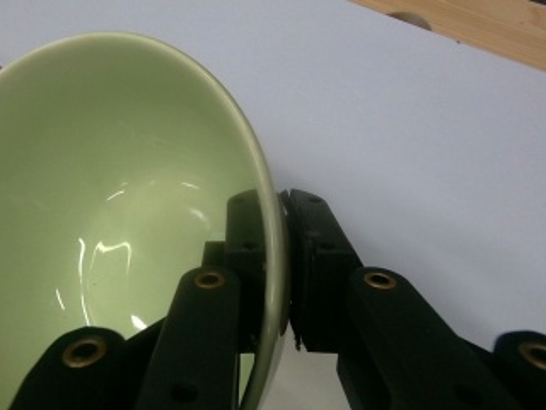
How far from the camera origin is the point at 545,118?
267 millimetres

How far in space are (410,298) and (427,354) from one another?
0.047ft

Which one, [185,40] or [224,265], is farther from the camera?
[185,40]

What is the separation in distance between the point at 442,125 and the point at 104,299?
24.2 cm

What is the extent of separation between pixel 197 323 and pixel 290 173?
20.2cm

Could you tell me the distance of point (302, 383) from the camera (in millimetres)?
202

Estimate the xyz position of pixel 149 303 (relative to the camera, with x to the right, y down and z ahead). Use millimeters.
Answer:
(-55, 44, 161)

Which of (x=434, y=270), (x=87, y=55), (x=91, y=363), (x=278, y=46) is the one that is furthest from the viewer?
(x=278, y=46)

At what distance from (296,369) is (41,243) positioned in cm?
14.6

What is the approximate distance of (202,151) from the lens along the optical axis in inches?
5.79

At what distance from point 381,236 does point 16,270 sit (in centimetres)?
19.7

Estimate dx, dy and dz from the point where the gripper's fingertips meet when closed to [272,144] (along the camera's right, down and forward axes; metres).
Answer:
(0.001, -0.050, 0.155)

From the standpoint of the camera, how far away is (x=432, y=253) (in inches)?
9.01

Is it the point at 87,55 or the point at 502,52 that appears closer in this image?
the point at 87,55

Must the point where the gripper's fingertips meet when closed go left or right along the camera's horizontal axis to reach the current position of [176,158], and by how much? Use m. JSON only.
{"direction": "left", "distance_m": 0.040}

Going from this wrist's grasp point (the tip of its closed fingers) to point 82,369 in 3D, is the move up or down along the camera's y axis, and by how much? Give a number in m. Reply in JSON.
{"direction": "down", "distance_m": 0.018}

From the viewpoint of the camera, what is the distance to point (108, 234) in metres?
0.167

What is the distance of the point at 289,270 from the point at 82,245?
4.90 inches

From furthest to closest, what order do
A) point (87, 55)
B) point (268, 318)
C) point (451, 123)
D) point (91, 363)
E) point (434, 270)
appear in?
point (451, 123), point (434, 270), point (87, 55), point (268, 318), point (91, 363)

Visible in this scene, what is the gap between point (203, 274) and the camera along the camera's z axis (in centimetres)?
7.4

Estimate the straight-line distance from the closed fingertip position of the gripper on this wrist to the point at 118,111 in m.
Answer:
0.079

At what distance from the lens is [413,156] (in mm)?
259

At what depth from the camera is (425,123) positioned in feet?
0.885

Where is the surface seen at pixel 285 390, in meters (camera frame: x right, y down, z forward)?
(0.006, 0.100, 0.201)

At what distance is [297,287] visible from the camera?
0.264 ft

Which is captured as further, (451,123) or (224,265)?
(451,123)

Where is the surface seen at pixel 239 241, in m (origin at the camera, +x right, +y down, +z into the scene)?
(-0.007, 0.008, 0.081)
